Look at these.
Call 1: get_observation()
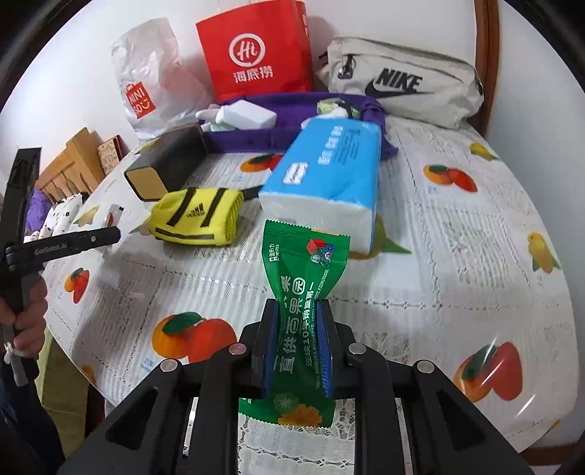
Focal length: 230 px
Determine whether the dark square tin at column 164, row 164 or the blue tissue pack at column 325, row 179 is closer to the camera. The blue tissue pack.
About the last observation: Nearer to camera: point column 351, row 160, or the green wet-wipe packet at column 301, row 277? The green wet-wipe packet at column 301, row 277.
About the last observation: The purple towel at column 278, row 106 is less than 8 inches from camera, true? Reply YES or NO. NO.
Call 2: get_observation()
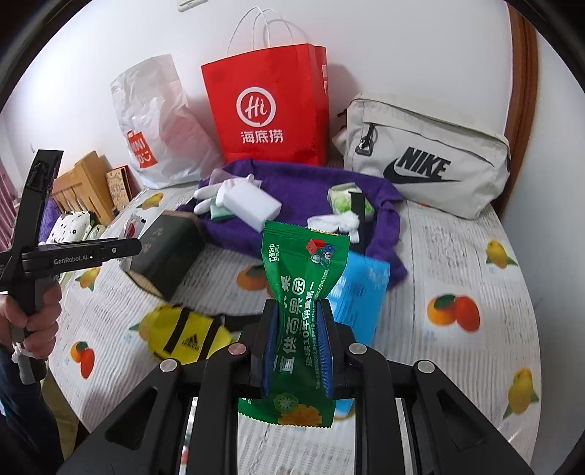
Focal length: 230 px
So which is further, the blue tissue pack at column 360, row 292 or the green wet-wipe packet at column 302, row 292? The blue tissue pack.
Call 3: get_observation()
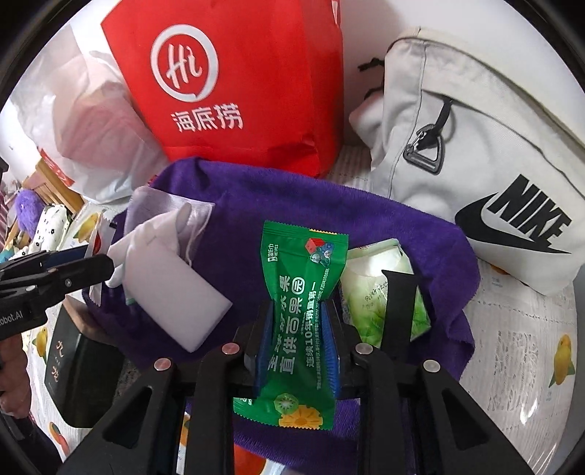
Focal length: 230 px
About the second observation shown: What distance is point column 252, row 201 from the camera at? About 13.2 inches.
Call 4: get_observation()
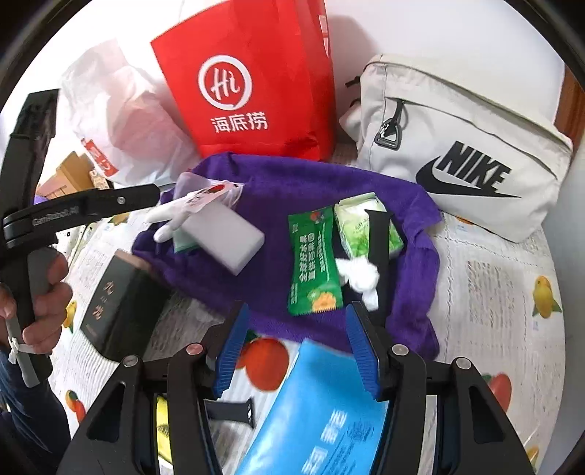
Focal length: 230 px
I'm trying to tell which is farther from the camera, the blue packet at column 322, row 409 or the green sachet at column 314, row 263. The green sachet.
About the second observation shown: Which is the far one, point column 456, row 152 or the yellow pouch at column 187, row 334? Point column 456, row 152.
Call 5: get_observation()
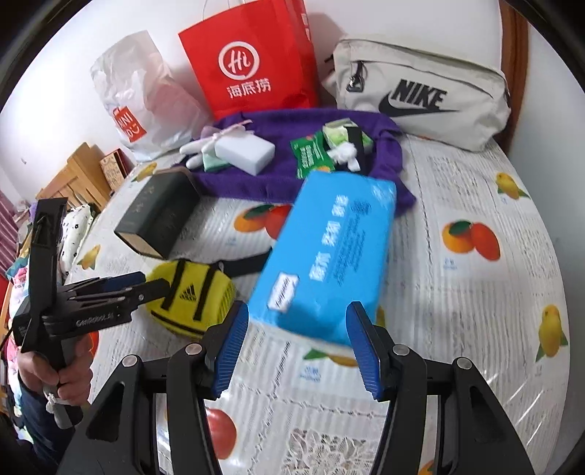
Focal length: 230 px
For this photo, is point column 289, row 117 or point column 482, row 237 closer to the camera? Point column 482, row 237.
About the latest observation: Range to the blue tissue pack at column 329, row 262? About 6.0 inches.
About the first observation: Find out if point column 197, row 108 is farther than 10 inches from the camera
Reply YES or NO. YES.
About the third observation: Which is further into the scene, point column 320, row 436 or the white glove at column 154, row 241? The white glove at column 154, row 241.
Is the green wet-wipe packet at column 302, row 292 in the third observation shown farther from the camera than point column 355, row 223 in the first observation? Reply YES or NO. NO.
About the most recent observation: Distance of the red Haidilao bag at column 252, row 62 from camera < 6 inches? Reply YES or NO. NO.
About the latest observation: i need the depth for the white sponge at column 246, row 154 About 11.6 inches.
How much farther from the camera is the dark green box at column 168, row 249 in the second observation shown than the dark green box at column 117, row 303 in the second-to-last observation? 3.5 inches.
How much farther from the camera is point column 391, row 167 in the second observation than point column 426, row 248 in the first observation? 6.8 inches.
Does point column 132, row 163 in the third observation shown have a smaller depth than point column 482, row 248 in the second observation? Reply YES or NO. YES.
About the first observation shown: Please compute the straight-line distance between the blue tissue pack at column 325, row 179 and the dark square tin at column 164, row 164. About 8.7 inches.
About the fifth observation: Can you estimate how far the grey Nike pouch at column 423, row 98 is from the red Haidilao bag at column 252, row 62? About 12.0 inches.
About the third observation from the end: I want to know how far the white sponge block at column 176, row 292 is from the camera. About 5.7 inches.
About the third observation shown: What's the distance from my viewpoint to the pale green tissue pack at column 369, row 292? About 5.8 inches.
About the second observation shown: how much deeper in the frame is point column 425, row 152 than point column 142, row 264 About 2.9 inches.
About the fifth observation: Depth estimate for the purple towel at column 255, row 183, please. About 10.4 inches.
